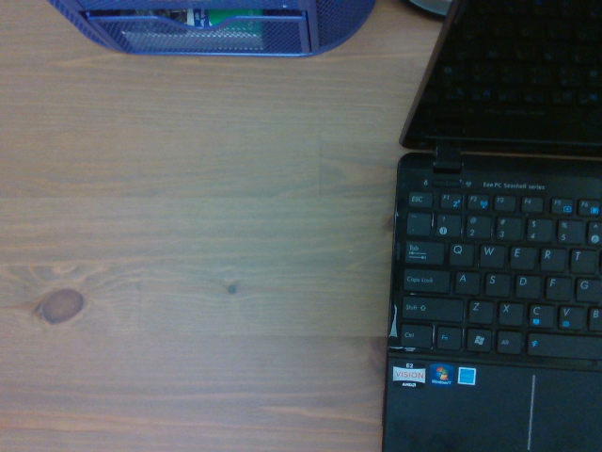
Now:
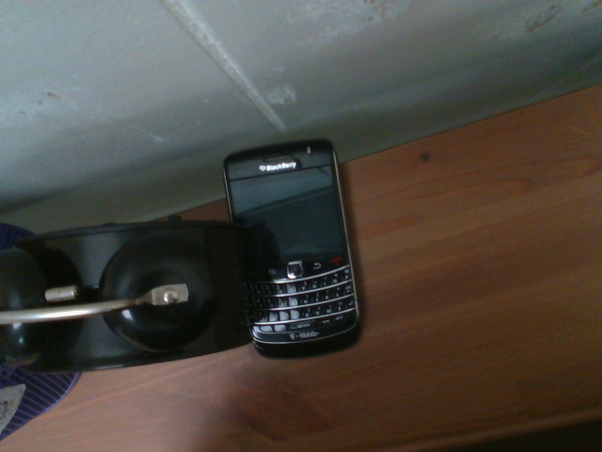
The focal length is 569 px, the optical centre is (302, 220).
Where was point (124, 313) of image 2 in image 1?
out of view
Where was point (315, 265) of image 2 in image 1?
out of view
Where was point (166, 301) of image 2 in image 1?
out of view
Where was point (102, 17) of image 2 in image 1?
out of view
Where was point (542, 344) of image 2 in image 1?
out of view
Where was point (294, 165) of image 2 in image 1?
out of view
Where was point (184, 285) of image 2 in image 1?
out of view
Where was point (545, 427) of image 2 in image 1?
out of view
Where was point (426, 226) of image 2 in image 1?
out of view
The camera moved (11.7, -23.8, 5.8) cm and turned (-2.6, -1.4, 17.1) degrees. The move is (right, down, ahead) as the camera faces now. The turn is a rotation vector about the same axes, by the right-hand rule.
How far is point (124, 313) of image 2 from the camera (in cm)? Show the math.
Same point in image 1: out of view, so can't triangulate
Estimated depth ≈ 18.4 cm
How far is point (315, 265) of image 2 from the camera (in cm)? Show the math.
Same point in image 1: out of view, so can't triangulate
Estimated depth ≈ 28.2 cm
